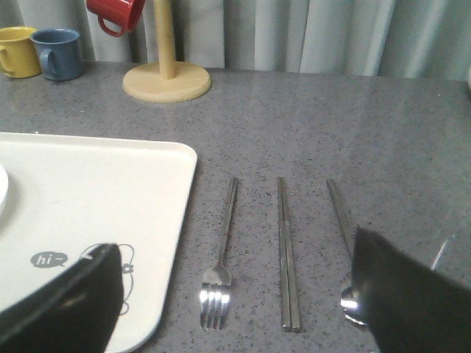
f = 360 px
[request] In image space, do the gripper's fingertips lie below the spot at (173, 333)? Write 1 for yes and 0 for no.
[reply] 0.
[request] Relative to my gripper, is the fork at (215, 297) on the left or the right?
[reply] My answer: left.
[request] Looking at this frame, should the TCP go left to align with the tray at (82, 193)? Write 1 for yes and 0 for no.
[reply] 1
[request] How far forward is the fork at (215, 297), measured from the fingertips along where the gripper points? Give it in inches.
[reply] Around 5.8 in to go.
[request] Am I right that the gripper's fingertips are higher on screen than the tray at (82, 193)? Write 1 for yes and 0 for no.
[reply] 0.
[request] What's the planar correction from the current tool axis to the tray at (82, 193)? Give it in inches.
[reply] The gripper should go 6.6 in to the left and 3.7 in down.
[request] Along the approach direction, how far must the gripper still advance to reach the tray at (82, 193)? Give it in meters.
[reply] The tray at (82, 193): 0.263 m.
